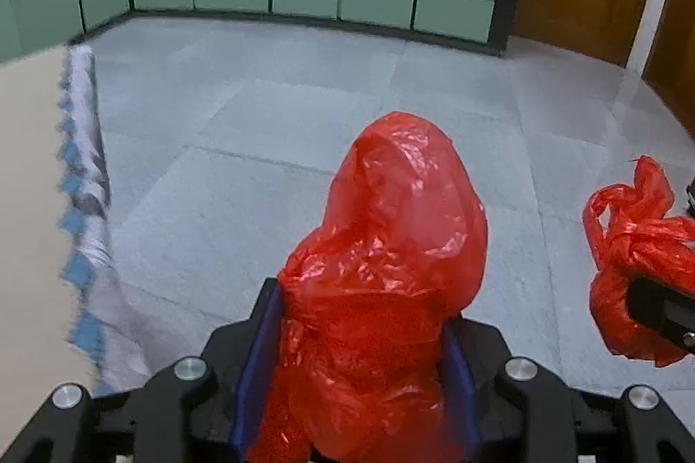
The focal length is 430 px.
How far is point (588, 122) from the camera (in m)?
1.493
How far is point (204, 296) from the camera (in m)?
0.750
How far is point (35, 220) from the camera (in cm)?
17.2
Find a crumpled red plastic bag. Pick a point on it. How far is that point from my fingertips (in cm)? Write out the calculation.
Where the fingertips would meet: at (357, 299), depth ≈ 13.1 cm
Crumpled red plastic bag: at (388, 260), depth ≈ 9.7 cm
Ahead = object depth − fingertip depth = 9.7 − 13.1 = -3.4 cm
Right of the fingertips ≈ 0.7 cm
Down from the fingertips ≈ -1.8 cm
Total distance = √(ahead² + right² + down²) = √((-3.4)² + 0.7² + (-1.8)²) = 3.9 cm
